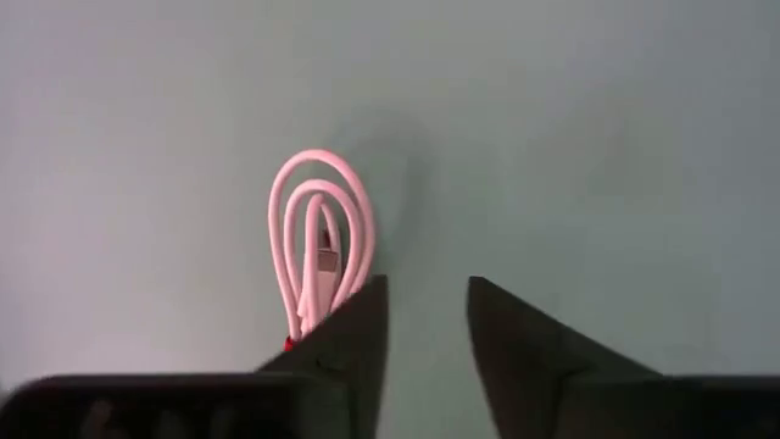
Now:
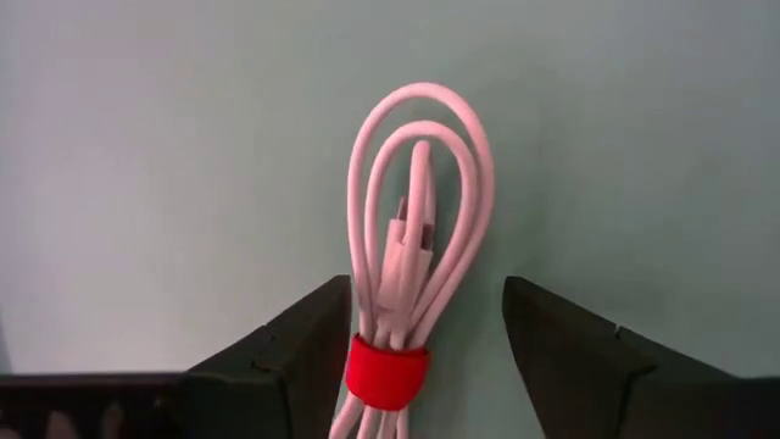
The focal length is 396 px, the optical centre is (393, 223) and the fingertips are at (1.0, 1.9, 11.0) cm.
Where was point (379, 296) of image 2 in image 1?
[299, 309]
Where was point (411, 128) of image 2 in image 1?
[308, 185]
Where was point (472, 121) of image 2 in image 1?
[352, 178]
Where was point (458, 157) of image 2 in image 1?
[344, 206]
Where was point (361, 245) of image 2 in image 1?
[283, 274]
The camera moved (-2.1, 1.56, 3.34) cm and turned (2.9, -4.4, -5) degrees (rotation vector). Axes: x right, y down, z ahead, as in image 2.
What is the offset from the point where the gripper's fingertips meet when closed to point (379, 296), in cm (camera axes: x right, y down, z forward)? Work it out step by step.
In image 1: (299, 309)
Lens distortion: small
Corrected for the turn = (299, 309) rotated by (-2.9, 4.4, 5) degrees = (322, 321)
Disparity in x = 322 - 379 = -57 px
Pixels from centre = 322 - 393 = -71 px
Depth = (focal length · move right - pixels from centre · move ahead) / disparity = (396 · (-2.1) - (-71) · 3.34) / (-57) = (-831.6 - (-237.14)) / (-57) = -594.46 / (-57) = 10.4 cm
Right of the camera = (x - centre x) · depth / focal length = (379 - 393) · 10.4 / 396 = -0.4 cm
Down from the camera = (y - centre y) · depth / focal length = (296 - 223) · 10.4 / 396 = 1.9 cm
From the fingertips = (right, down, depth) - fingertips = (-0.4, 1.9, 10.4) - (1.0, 1.9, 11.0) = (-1.4, 0.0, -0.6) cm
Between the fingers? yes
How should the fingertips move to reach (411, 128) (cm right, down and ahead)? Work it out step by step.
In image 1: (308, 185)
Lens distortion: small
Corrected for the turn = (308, 185) rotated by (-2.9, 4.4, 5) degrees = (342, 200)
Disparity in y = 200 - 128 = 72 px
Pixels from centre = 200 - 223 = -23 px
Depth = (focal length · move down - pixels from centre · move ahead) / disparity = (396 · 1.56 - (-23) · 3.34) / 72 = (617.76 - (-76.82)) / 72 = 694.58 / 72 = 9.6 cm
Right of the camera = (x - centre x) · depth / focal length = (411 - 393) · 9.6 / 396 = 0.4 cm
Down from the camera = (y - centre y) · depth / focal length = (128 - 223) · 9.6 / 396 = -2.3 cm
From the fingertips = (right, down, depth) - fingertips = (0.4, -2.3, 9.6) - (1.0, 1.9, 11.0) = (-0.6, -4.2, -1.4) cm
Between the fingers? no
